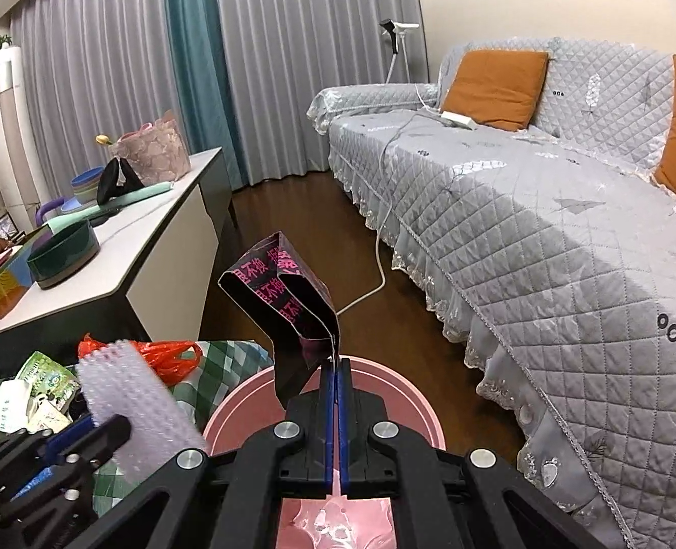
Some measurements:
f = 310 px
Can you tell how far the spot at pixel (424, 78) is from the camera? 184.2 cm
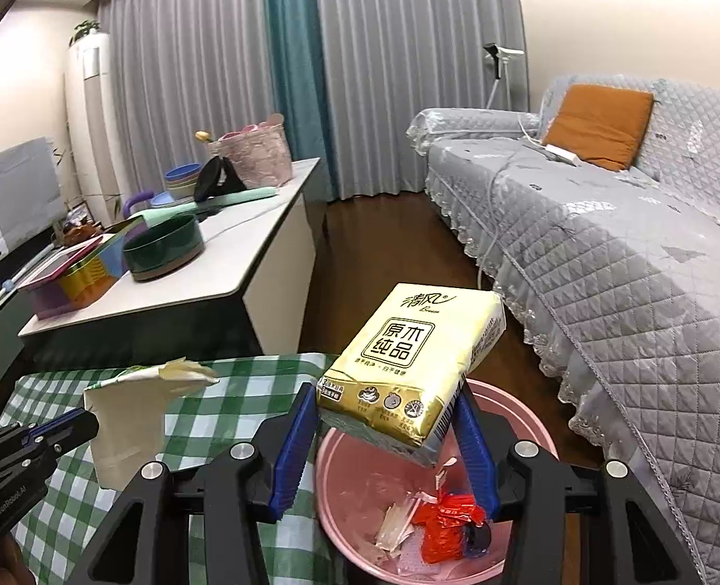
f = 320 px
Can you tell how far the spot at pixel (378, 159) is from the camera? 203.8 cm
